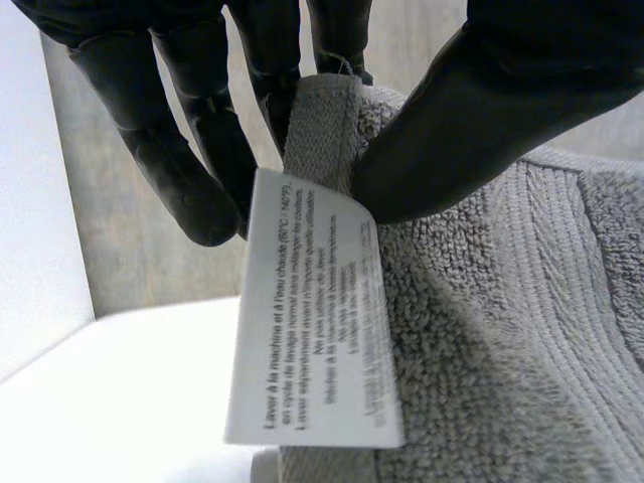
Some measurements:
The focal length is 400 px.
<question>Please report the distance between the lens and pixel 156,409.</question>
<answer>Pixel 156,409 sits about 12.5 in away.</answer>
<question>the depth at pixel 125,399?</question>
<answer>Pixel 125,399 sits about 13.4 in away.</answer>
<question>Which is farther away in this picture, pixel 171,98 or pixel 167,397?</question>
<answer>Pixel 171,98, I'd say.</answer>
<question>Give the 3D distance separating pixel 156,409 and pixel 125,399.</question>
<answer>That's roughly 1.7 in.</answer>
<question>Which is at less depth: pixel 212,378 or pixel 35,193?</question>
<answer>Pixel 212,378, by the look of it.</answer>
<question>depth of pixel 115,436</question>
<answer>Around 11.2 in.</answer>
